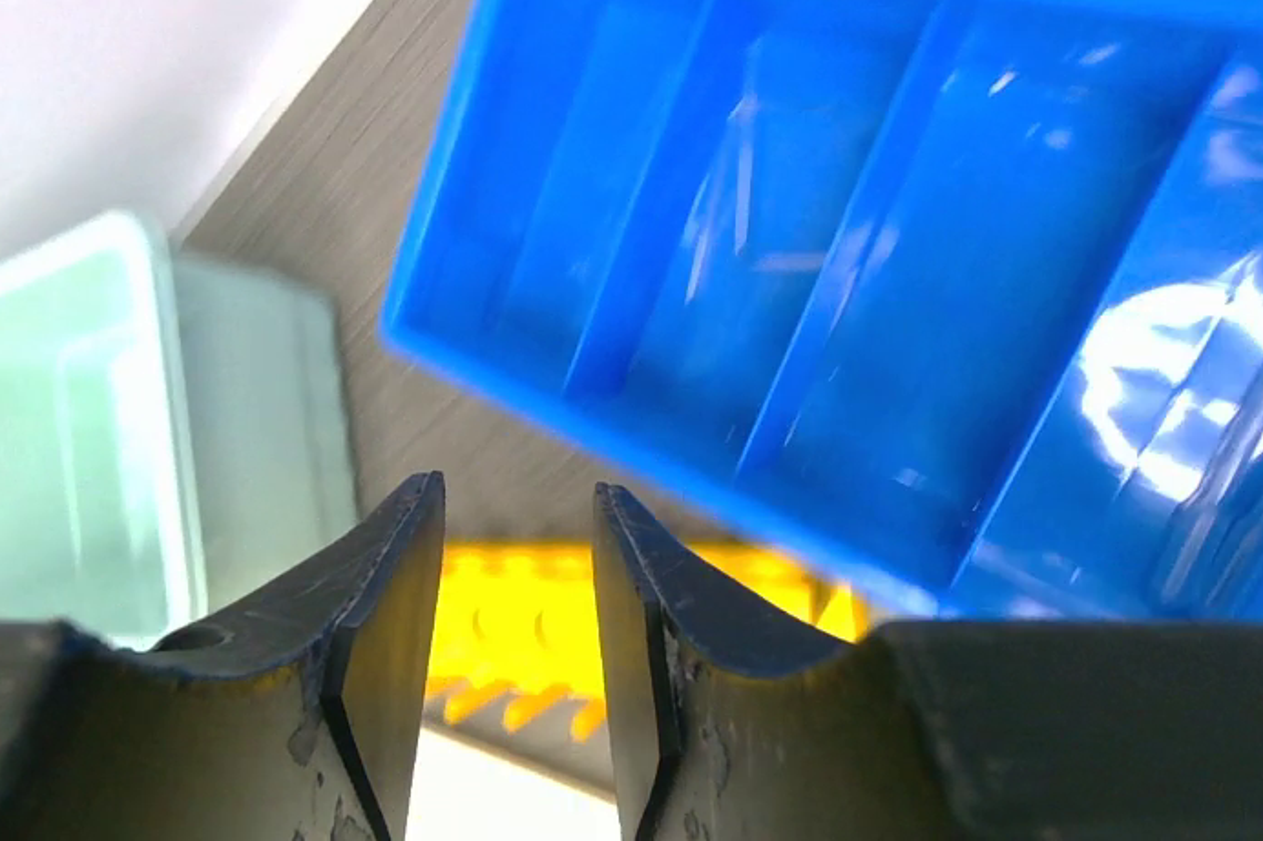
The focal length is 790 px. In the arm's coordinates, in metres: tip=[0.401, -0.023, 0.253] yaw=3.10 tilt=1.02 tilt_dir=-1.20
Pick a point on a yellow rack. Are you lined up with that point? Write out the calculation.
Yellow rack: pixel (515, 635)
Where the gripper would land, going straight down: (806, 452)
Error right in the image ≈ -0.097 m
Error up in the image ≈ -0.076 m
Image right, in the arm's axes = (cos(yaw), sin(yaw)) = (cos(3.10), sin(3.10)) = (-0.999, 0.042)
Image up, in the arm's axes = (-sin(yaw), cos(yaw)) = (-0.042, -0.999)
Move = error right · image right + error up · image up = -0.097 · (-0.999, 0.042) + (-0.076) · (-0.042, -0.999) = (0.100, 0.072) m
Target = tip + move = (0.401, -0.023) + (0.100, 0.072) = (0.501, 0.049) m
Length of the move = √(0.100² + 0.072²) = 0.123 m
Lined up (within 0.02 m)? 0.123 ≥ 0.02, so no
